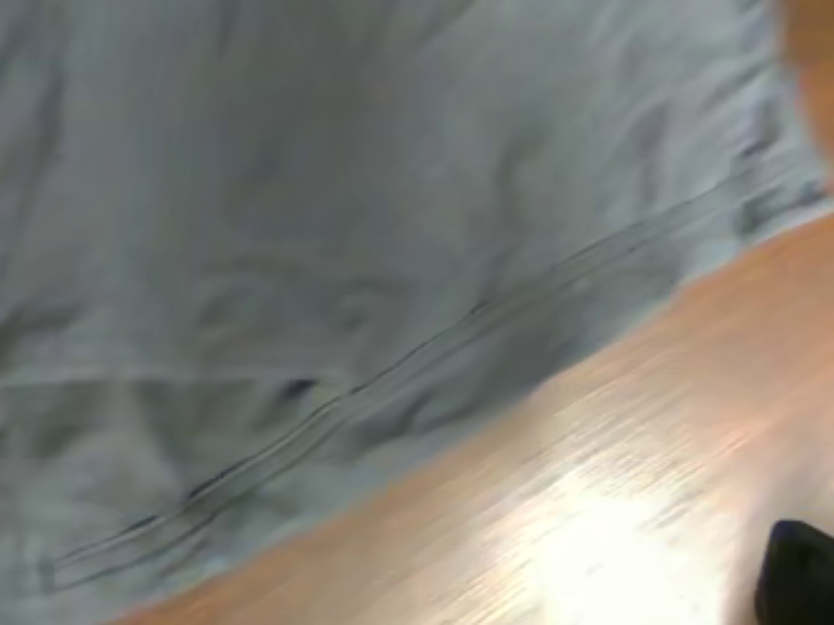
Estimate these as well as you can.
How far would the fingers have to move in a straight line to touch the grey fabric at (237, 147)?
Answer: The grey fabric at (237, 147) is 10.0 inches away.
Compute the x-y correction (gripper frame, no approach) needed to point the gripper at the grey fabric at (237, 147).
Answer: The gripper should go 2.2 inches to the left and 0.9 inches down.
